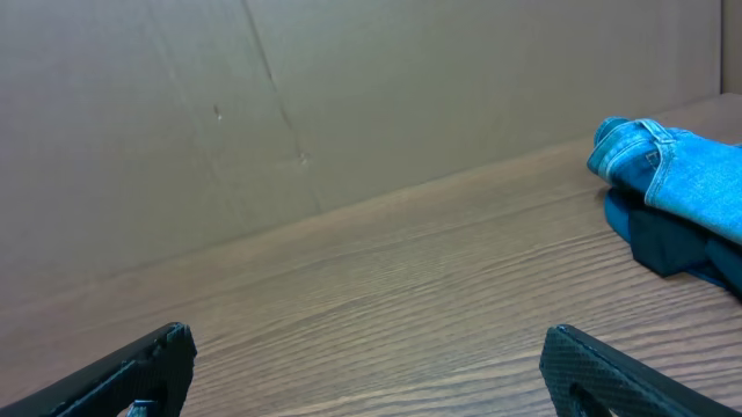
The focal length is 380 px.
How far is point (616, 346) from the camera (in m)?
0.268
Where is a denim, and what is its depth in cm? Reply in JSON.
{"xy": [657, 161], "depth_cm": 32.7}
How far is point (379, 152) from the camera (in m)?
0.614
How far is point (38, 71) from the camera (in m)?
0.553
